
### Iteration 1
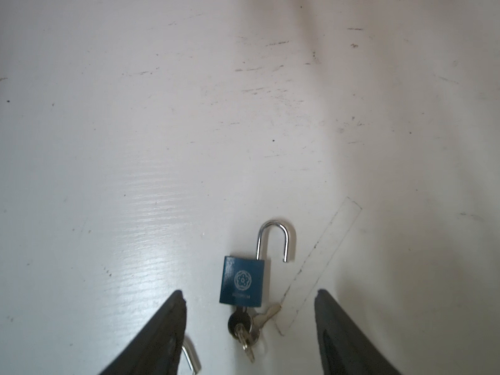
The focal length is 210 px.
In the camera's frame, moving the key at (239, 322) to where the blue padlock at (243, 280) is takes 0.2 cm right, 2.3 cm up and 0.1 cm forward.

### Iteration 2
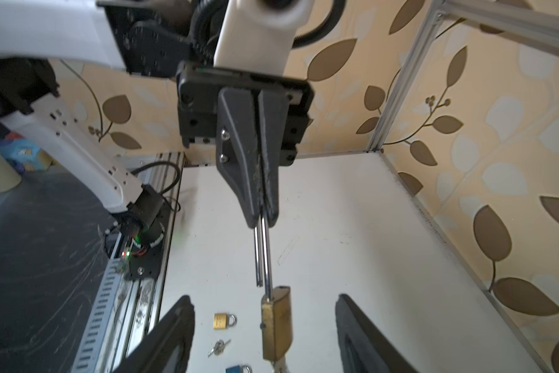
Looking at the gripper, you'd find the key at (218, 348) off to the left in this shot.
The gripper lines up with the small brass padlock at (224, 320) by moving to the left.
